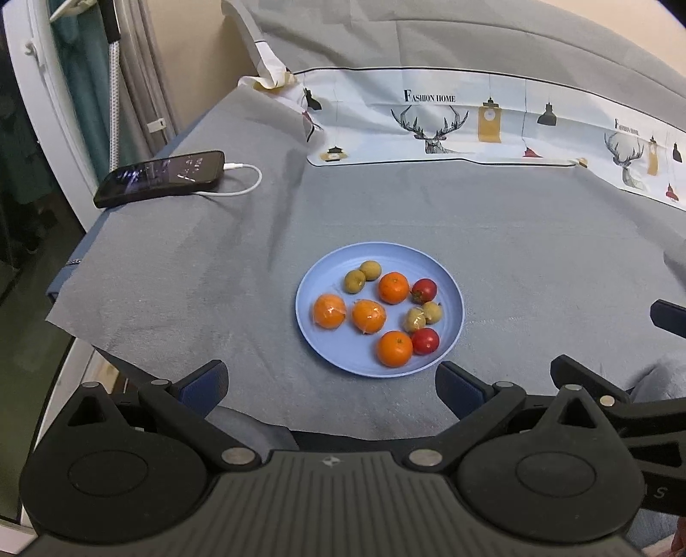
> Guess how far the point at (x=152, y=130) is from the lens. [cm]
about 68.1 cm
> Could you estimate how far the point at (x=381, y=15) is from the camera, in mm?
about 514 mm
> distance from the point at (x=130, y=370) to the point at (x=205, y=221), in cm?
about 16.5 cm
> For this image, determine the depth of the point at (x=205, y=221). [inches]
about 12.0 in
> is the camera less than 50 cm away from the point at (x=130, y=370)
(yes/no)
yes
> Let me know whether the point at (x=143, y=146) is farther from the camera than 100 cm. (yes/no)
no
